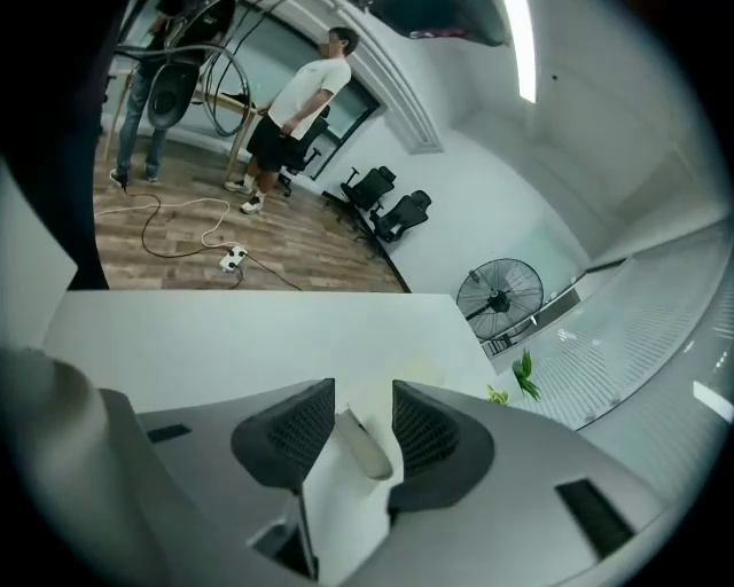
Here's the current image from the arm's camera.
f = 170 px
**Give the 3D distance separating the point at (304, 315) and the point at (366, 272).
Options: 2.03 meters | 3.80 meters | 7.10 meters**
2.03 meters

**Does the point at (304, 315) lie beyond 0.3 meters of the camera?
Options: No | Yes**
No

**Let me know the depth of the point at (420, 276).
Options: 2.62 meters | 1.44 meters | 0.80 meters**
2.62 meters

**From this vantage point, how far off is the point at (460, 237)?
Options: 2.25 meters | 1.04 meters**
2.25 meters

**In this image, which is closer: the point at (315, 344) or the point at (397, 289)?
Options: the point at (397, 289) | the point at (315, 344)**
the point at (315, 344)

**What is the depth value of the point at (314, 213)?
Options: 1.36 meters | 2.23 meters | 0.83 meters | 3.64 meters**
2.23 meters

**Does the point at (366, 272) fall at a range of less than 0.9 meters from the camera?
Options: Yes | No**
No

